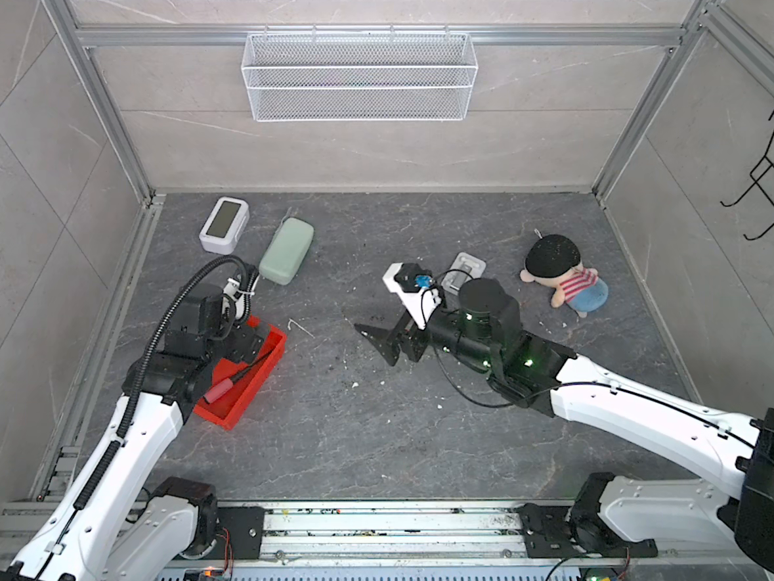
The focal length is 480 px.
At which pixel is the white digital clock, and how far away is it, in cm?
(227, 221), 111.6 cm
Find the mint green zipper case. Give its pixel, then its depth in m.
(281, 263), 1.047 m
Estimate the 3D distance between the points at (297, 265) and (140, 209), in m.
0.504
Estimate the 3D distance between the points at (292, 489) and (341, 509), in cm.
8.7
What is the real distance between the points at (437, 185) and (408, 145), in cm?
16.7
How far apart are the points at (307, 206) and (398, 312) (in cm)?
37.0
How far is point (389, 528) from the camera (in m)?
0.765
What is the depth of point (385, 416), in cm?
87.2
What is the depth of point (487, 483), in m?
0.800
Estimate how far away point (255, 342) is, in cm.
74.8
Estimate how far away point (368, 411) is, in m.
0.877
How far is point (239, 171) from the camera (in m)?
1.230
